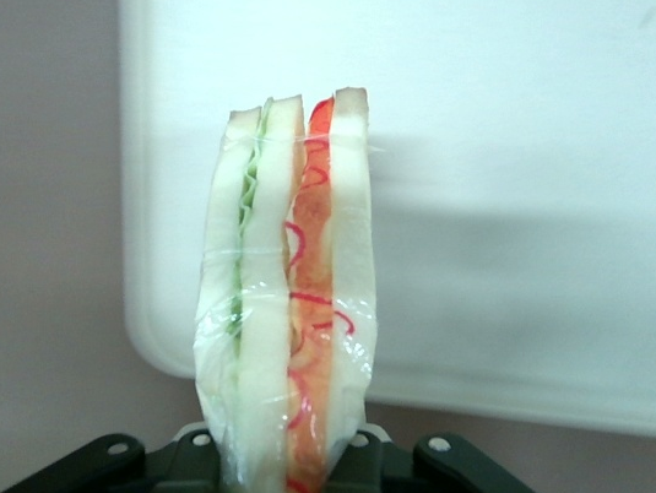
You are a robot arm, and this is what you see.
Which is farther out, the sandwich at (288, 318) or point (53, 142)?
Looks like point (53, 142).
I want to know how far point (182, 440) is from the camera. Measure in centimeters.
It's 11.5 cm away.
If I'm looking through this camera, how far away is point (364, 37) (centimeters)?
Estimated at 23.1 cm.
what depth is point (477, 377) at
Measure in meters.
It's about 0.273 m away.
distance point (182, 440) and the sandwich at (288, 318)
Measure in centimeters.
The distance is about 4.2 cm.
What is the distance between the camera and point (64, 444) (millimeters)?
It's about 306 mm away.
